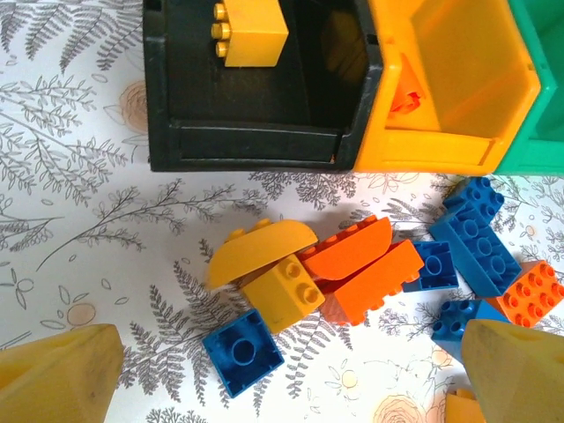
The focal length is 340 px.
**Question:** If one arm comes in from the left edge of the photo and another from the right, which arm is farther from the long blue plate seen at x=475, y=241, left or right?
**Answer:** left

**Question:** If the overturned blue square started tipping sideways toward the red-orange wedge, which side of the overturned blue square, left or right as the camera sees it, would need a brace?
**Answer:** right

**Question:** Does nudging the red-orange wedge on its left side, as the camera sees it, move it farther or closer, relative to the curved yellow shell?
**Answer:** farther

**Question:** Which direction should the curved yellow shell be nudged, right or left, to bring it sideways toward the studded red-orange block seen at x=529, y=293 in the picture?
**Answer:** right

